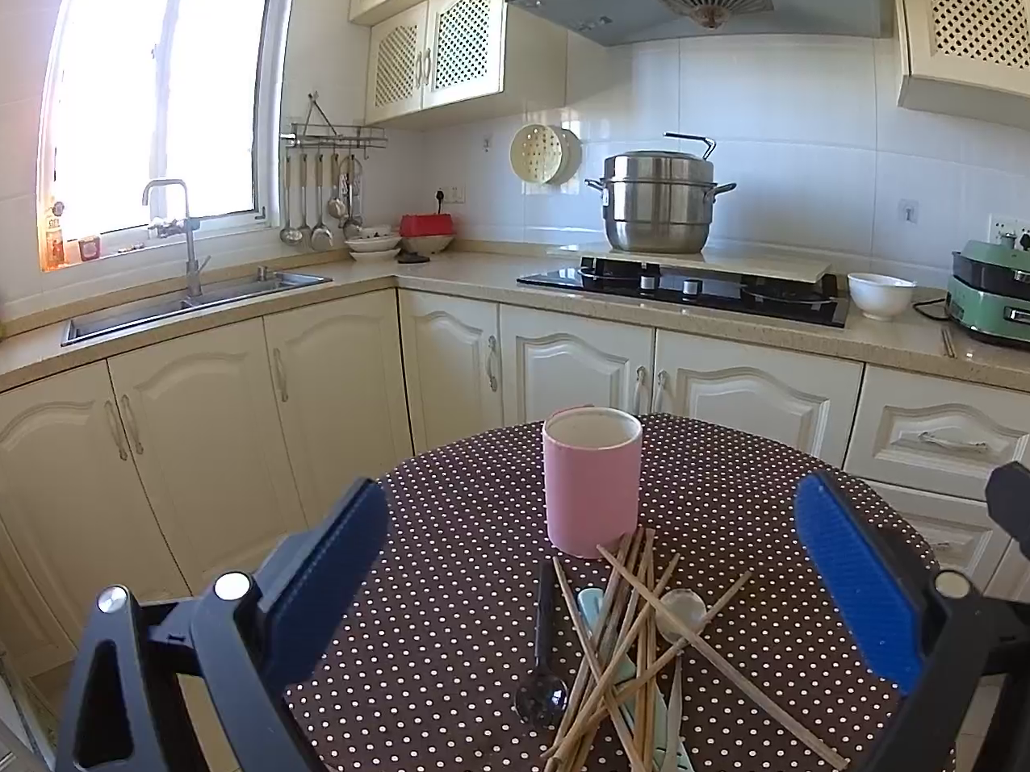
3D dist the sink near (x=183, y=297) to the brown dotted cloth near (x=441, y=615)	146 cm
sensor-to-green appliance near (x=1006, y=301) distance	68 cm
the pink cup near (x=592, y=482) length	13 cm
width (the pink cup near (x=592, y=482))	8 cm
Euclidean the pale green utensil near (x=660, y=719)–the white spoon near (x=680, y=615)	9 cm
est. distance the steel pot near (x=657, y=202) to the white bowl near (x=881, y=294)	54 cm
